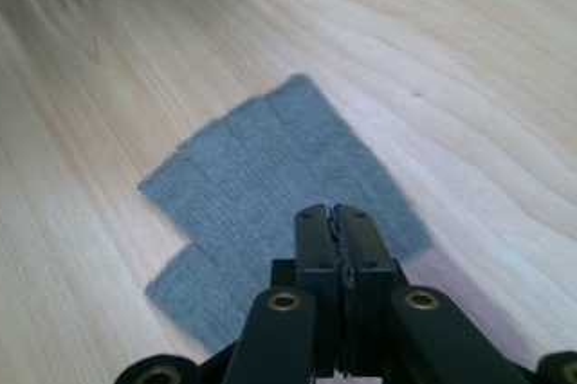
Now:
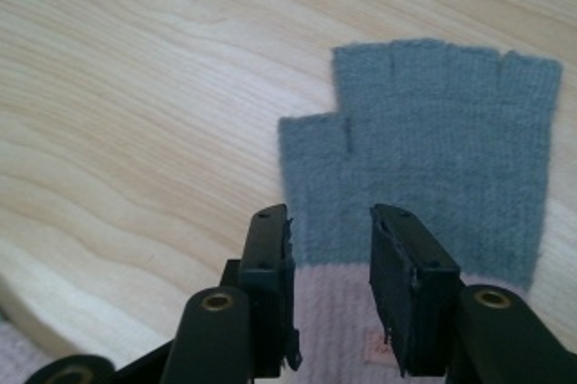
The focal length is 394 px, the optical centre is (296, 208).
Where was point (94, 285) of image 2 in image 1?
[521, 245]
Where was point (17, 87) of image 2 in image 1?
[447, 19]
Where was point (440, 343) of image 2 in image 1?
on the gripper
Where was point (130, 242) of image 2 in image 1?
[571, 214]
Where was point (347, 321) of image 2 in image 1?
out of view
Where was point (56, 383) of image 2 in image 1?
on the gripper
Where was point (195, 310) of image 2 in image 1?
on the gripper
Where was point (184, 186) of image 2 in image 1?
out of view
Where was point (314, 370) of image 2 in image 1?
out of view
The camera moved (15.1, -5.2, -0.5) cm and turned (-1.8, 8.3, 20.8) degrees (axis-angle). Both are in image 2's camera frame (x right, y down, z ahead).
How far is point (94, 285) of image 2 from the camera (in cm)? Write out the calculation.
Match in image 1: (521, 245)
Lens distortion: small
With the camera's turn undone = (521, 245) rotated by (1.8, -8.3, -20.8) degrees = (448, 164)
Shift in x = 448 - 94 = 354 px
Pixels from centre = 448 - 296 = 152 px
Depth = (focal length * move right - pixels from centre * move ahead) / shift = (394 * 15.1 - 152 * (-0.5)) / 354 = (5949.4 - (-76)) / 354 = 6025.4 / 354 = 17.0 cm
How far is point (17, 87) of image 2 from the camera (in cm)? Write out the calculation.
Match in image 1: (447, 19)
Lens distortion: small
With the camera's turn undone = (447, 19) rotated by (1.8, -8.3, -20.8) degrees = (311, -21)
Shift in x = 311 - 17 = 294 px
Pixels from centre = 311 - 296 = 15 px
Depth = (focal length * move right - pixels from centre * move ahead) / shift = (394 * 15.1 - 15 * (-0.5)) / 294 = (5949.4 - (-7.5)) / 294 = 5956.9 / 294 = 20.3 cm
